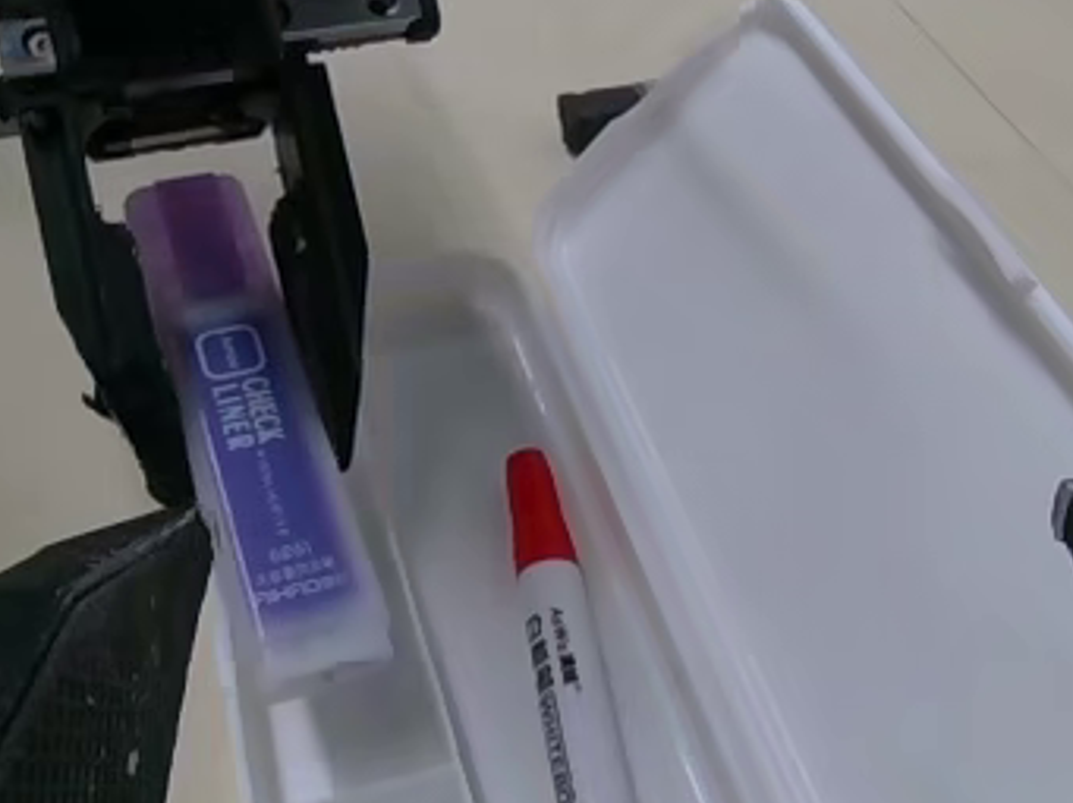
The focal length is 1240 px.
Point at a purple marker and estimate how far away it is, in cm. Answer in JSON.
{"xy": [269, 486], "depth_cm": 22.4}
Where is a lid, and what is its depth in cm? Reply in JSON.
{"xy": [841, 401], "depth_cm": 24.2}
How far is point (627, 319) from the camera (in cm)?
29.9
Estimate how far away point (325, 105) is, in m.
0.230
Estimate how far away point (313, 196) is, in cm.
23.0
